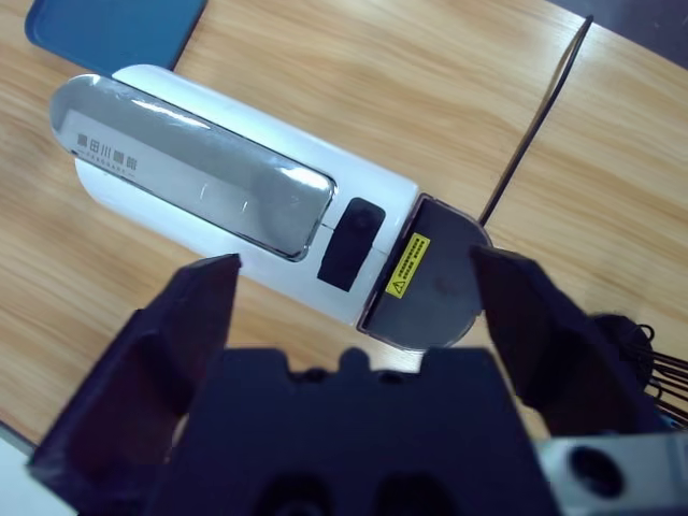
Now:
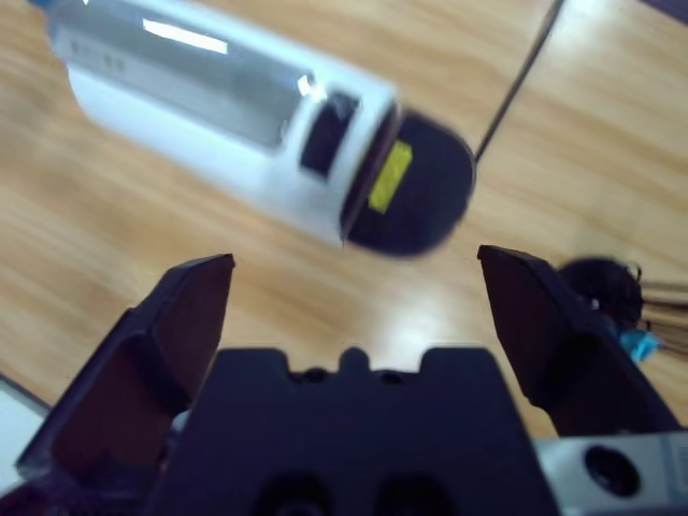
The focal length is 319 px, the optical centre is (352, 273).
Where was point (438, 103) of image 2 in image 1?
[448, 156]
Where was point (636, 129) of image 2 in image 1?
[649, 183]
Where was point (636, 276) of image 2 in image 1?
[649, 336]
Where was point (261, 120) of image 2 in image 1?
[281, 227]
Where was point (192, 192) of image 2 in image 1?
hidden
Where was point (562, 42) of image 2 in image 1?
[575, 94]
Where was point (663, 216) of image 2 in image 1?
[676, 271]
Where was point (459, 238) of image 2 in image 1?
hidden
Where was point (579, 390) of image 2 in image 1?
on the gripper
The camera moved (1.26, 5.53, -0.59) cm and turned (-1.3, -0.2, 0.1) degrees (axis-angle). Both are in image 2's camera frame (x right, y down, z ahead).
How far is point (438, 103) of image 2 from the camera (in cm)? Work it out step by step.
Same point in image 1: (448, 156)
Lens distortion: small
With the camera's turn undone = (448, 156) rotated by (1.3, 0.2, -0.1) degrees = (450, 147)
Parallax in y = 147 - 103 = 44 px
Pixels from centre = 147 - 273 = -126 px
Depth = (focal length * move down - pixels from centre * move ahead) / parallax = (319 * 5.53 - (-126) * (-0.59)) / 44 = (1764.07 - 74.34) / 44 = 1689.73 / 44 = 38.4 cm
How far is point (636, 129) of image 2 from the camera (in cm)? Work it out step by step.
Same point in image 1: (649, 183)
Lens distortion: too large to triangulate
Estimated depth ≈ 36.3 cm
